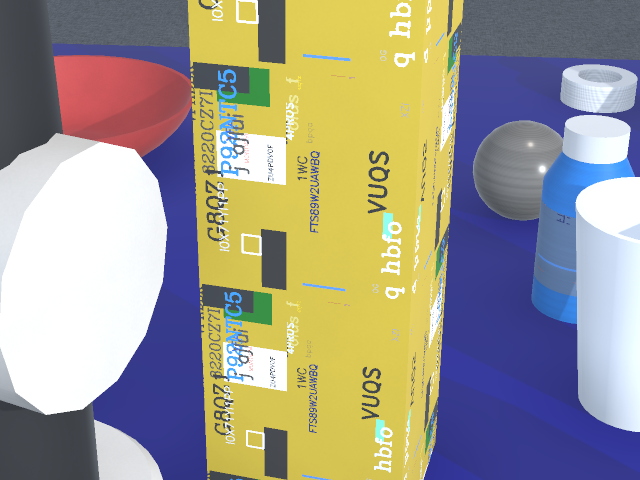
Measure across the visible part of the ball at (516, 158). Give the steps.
Real span ≈ 5.3 cm
Endpoints: (498, 212), (529, 121)
Span in the image = √((529 - 498)² + (212 - 121)²) = 96 px
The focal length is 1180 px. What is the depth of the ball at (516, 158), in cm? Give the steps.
Distance = focal length · real span / span in the image = 1180 · 5.3 / 96 = 65.1 cm
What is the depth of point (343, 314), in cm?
38.3
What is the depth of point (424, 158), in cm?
36.4
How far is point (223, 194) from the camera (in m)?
0.376
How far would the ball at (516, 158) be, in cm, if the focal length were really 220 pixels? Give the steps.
Distance = focal length · real span / span in the image = 220 · 5.3 / 96 = 12.1 cm
